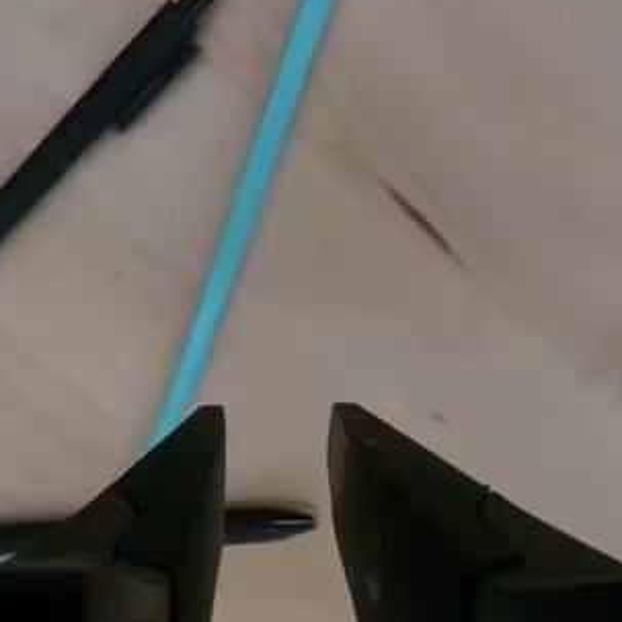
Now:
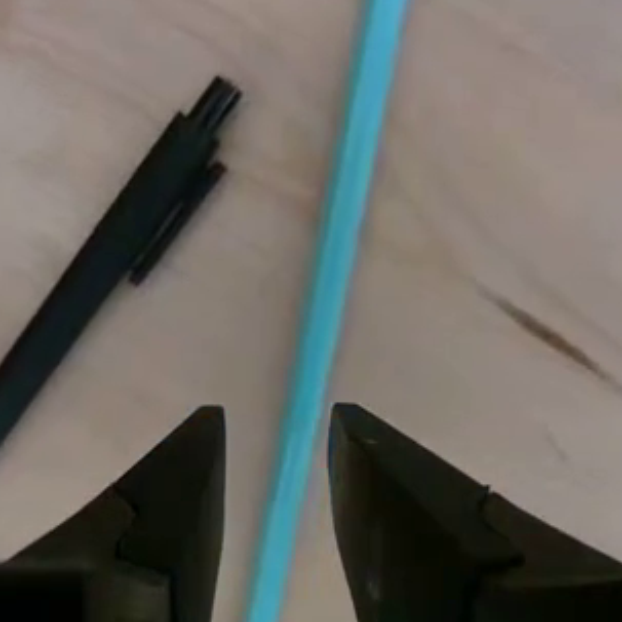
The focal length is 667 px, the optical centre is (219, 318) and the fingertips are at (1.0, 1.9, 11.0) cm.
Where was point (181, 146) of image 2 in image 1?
[166, 28]
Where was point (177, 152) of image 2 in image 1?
[162, 32]
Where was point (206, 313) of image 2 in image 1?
[168, 163]
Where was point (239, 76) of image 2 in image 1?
out of view
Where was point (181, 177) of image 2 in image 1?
[163, 52]
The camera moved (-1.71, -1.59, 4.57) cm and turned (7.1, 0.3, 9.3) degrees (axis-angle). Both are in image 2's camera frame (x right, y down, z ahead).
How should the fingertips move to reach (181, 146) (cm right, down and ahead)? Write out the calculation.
Match in image 1: (166, 28)
Lens distortion: small
With the camera's turn undone = (166, 28) rotated by (-7.1, -0.3, -9.3) degrees = (127, 133)
Shift in x = 127 − 181 = -54 px
Pixels from centre = 127 − 219 = -92 px
Depth = (focal length × move right − pixels from centre × move ahead) / shift = (667 × (-1.71) − (-92) × 4.57) / (-54) = (-1140.57 − (-420.44)) / (-54) = -720.13 / (-54) = 13.3 cm
Right of the camera = (x − centre x) × depth / focal length = (181 − 219) × 13.3 / 667 = -0.8 cm
Down from the camera = (y − centre y) × depth / focal length = (146 − 318) × 13.3 / 667 = -3.4 cm
Offset = (right, down, depth) − fingertips = (-0.8, -3.4, 13.3) − (1.0, 1.9, 11.0) = (-1.8, -5.3, 2.3) cm
Between the fingers? no
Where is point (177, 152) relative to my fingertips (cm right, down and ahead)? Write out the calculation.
Match in image 1: (162, 32)
Lens distortion: small
With the camera's turn undone = (162, 32) rotated by (-7.1, -0.3, -9.3) degrees = (124, 137)
Shift in x = 124 − 177 = -53 px
Pixels from centre = 124 − 219 = -95 px
Depth = (focal length × move right − pixels from centre × move ahead) / shift = (667 × (-1.71) − (-95) × 4.57) / (-53) = (-1140.57 − (-434.15)) / (-53) = -706.42 / (-53) = 13.3 cm
Right of the camera = (x − centre x) × depth / focal length = (177 − 219) × 13.3 / 667 = -0.8 cm
Down from the camera = (y − centre y) × depth / focal length = (152 − 318) × 13.3 / 667 = -3.3 cm
Offset = (right, down, depth) − fingertips = (-0.8, -3.3, 13.3) − (1.0, 1.9, 11.0) = (-1.8, -5.2, 2.3) cm
Between the fingers? no
